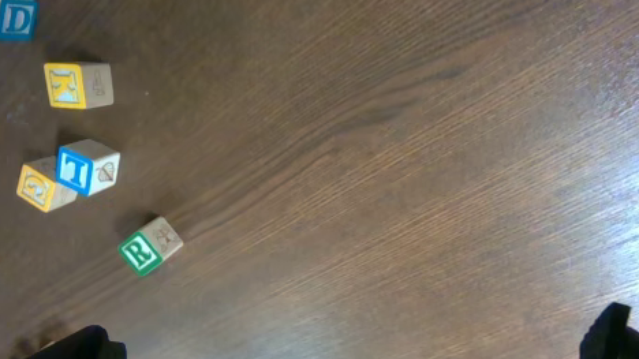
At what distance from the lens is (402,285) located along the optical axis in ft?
1.077

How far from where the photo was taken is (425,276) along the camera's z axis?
0.322m

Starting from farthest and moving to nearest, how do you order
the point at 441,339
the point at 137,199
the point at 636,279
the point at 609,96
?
the point at 137,199 > the point at 441,339 > the point at 636,279 > the point at 609,96

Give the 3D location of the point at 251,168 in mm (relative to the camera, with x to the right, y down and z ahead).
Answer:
(-50, -8, 331)

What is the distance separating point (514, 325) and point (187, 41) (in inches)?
12.22

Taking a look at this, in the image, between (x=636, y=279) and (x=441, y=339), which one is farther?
(x=441, y=339)

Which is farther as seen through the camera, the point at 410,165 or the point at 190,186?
the point at 190,186

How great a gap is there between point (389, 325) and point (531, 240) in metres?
0.124

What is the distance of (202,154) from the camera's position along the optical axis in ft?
1.110

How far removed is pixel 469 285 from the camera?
1.036ft

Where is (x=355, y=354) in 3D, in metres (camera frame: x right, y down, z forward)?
(0.030, 0.143, 0.357)

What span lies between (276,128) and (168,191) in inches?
4.24

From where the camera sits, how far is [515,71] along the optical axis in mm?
269

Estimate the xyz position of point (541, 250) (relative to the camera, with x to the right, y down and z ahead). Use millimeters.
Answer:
(151, 48, 295)

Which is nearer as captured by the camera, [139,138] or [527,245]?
[527,245]

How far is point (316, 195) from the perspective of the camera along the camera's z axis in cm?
32.5

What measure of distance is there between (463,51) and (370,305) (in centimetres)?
19.5

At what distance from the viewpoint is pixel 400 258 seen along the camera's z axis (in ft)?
1.058

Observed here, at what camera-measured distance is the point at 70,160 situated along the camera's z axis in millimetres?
333

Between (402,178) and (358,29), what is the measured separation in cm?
10.2

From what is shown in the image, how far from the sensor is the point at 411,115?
0.292m

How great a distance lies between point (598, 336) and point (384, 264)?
244 millimetres

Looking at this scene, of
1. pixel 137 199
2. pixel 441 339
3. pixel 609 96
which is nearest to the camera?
pixel 609 96
